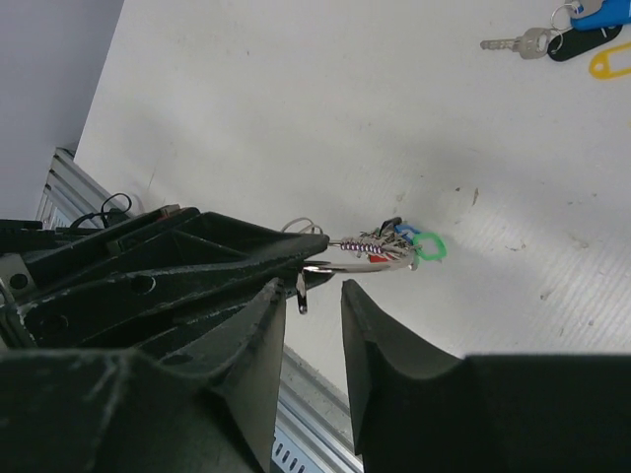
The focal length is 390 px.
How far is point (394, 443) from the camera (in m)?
0.06
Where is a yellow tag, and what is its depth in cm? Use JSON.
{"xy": [612, 63], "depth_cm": 28.7}
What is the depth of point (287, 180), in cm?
43.3
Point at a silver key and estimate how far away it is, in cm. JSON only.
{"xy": [530, 44], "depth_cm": 31.4}
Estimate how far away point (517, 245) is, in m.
0.32
